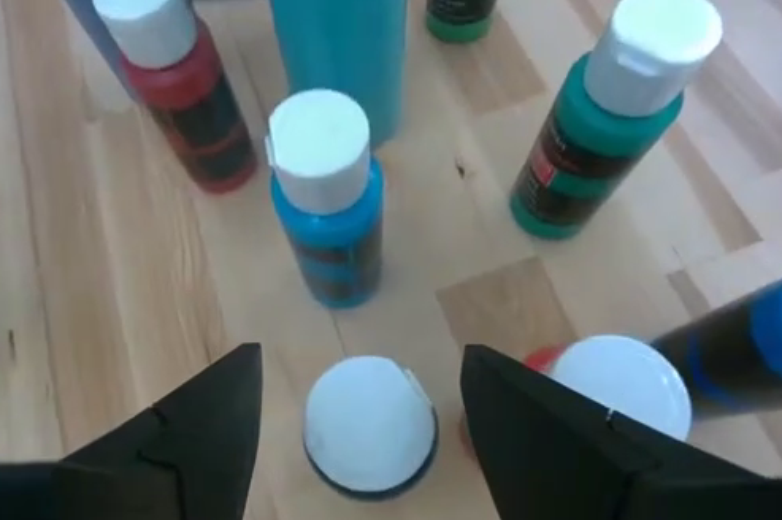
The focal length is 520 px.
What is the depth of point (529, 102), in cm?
24.3
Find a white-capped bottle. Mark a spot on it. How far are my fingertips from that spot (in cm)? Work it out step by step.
Where the fingertips would meet: at (376, 367), depth ≈ 11.0 cm
White-capped bottle: at (367, 427), depth ≈ 11.2 cm
Forward = object depth - fingertip depth = 11.2 - 11.0 = 0.2 cm
Right of the fingertips ≈ -0.2 cm
Down from the fingertips ≈ 1.4 cm
Distance = √(forward² + right² + down²) = √(0.2² + (-0.2)² + 1.4²) = 1.4 cm
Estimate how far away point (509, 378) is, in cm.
8.8
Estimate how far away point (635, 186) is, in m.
0.223
